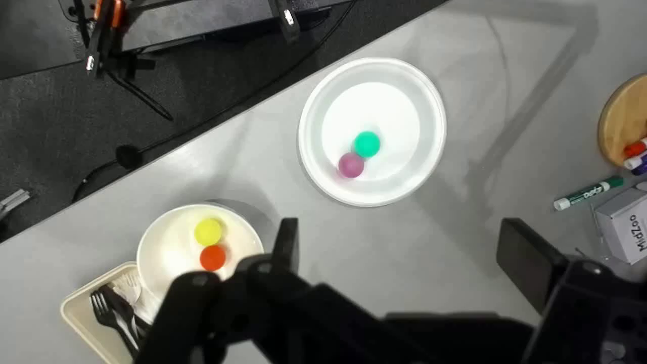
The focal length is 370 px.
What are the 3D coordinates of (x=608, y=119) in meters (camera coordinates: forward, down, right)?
(0.599, -0.102, 0.457)

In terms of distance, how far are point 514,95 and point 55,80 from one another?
1344 mm

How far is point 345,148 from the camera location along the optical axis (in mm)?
575

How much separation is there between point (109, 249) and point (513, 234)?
60.9 cm

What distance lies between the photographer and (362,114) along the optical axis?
0.56 m

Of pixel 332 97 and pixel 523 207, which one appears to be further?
pixel 523 207

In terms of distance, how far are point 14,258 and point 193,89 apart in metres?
0.82

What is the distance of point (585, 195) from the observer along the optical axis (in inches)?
24.68

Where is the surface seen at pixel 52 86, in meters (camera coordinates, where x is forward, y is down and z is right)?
(1.213, -0.316, -0.891)

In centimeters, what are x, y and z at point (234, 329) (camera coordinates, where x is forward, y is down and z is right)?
(11.5, 4.5, -2.8)

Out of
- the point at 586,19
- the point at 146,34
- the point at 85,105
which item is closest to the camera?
the point at 146,34

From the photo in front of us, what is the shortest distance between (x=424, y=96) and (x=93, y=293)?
0.60 m

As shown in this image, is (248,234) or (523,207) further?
(523,207)

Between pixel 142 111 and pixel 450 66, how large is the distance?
108.5 cm

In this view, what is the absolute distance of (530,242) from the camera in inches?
5.30

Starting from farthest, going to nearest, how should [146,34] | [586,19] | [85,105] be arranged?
[85,105] > [586,19] > [146,34]

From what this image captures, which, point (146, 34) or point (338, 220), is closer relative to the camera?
point (146, 34)

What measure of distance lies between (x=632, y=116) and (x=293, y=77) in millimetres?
963

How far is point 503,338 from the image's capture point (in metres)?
0.09

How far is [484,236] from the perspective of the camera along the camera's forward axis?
2.124 feet

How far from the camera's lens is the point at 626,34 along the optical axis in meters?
0.58

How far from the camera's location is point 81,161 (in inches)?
51.20

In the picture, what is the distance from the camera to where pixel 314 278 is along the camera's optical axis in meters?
0.64
